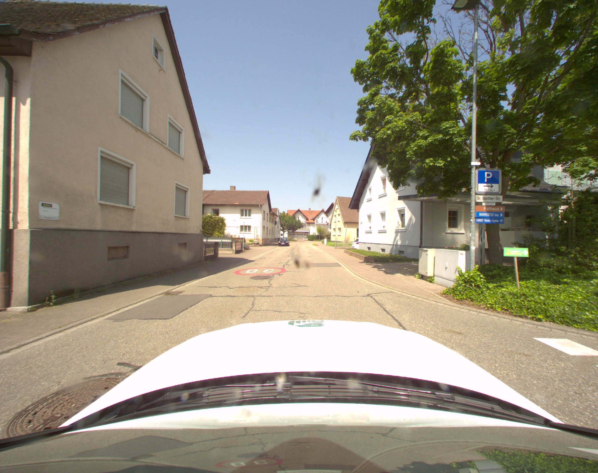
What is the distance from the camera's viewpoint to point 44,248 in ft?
15.7

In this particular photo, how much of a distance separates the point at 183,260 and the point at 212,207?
25.8m

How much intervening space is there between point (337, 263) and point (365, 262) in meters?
1.64

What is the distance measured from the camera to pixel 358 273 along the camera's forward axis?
356 inches

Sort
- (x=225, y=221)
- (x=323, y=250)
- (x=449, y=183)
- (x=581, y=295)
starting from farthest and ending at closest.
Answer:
(x=225, y=221), (x=323, y=250), (x=449, y=183), (x=581, y=295)

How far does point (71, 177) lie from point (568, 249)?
48.8ft

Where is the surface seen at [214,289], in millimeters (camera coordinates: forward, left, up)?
(6794, 2681, -1618)

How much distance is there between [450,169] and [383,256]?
24.0ft

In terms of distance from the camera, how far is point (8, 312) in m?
4.34

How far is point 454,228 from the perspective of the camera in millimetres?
13460

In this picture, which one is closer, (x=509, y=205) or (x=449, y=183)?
(x=449, y=183)

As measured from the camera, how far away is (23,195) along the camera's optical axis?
15.2 feet

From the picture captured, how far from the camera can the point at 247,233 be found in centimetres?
3436

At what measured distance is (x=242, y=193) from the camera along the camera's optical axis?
37.2 m

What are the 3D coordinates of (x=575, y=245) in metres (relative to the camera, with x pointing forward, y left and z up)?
(8.67, -10.53, -0.40)

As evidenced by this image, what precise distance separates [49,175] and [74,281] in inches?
96.5

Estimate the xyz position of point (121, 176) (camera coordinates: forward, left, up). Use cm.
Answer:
(712, 580, 184)

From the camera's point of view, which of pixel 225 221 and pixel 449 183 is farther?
pixel 225 221

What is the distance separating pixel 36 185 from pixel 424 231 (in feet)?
49.2

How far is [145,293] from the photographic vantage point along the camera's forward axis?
630 cm

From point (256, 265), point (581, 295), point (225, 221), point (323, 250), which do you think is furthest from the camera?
point (225, 221)

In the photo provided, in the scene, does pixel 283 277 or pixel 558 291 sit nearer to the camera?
pixel 558 291

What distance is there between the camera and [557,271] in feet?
25.9
